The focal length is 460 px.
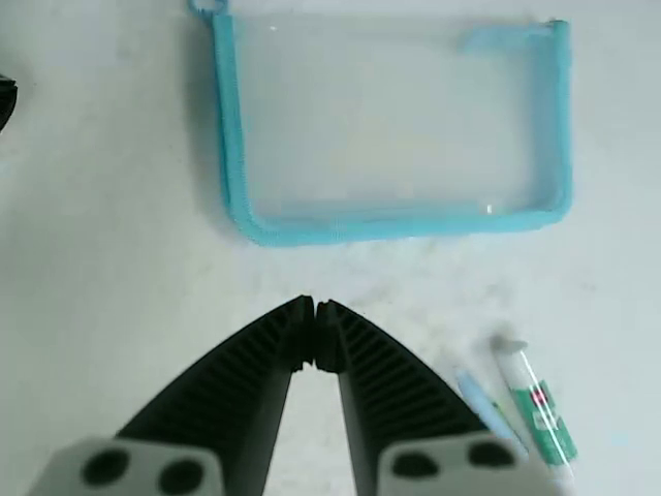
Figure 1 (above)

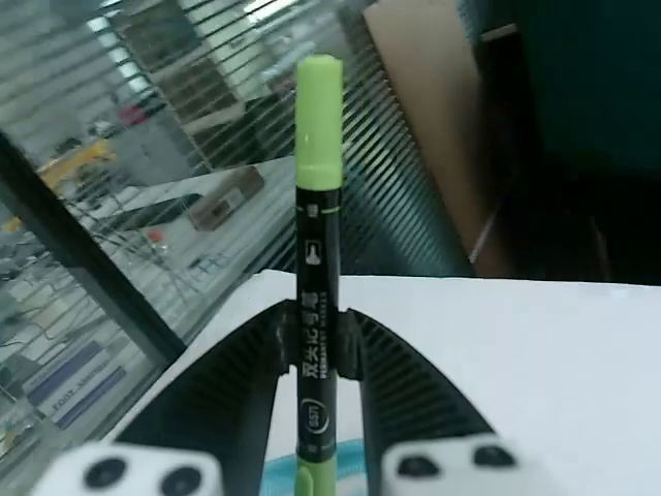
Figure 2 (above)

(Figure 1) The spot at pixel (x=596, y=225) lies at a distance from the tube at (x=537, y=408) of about 124 mm.
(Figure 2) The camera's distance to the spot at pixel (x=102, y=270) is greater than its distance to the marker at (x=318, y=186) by 533 mm.
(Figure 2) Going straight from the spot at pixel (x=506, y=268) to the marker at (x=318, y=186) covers 1609 mm.
